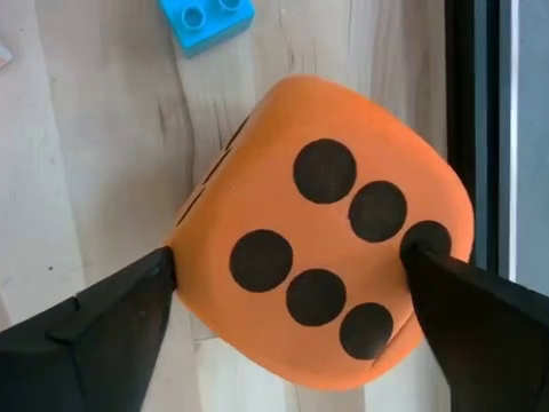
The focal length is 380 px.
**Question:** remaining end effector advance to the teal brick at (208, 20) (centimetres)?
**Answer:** 4.4 cm

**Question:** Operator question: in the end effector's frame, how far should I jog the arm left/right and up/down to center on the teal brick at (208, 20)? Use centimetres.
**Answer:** left by 2.9 cm, up by 7.0 cm

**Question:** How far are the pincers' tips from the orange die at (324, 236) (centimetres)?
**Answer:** 1.7 cm

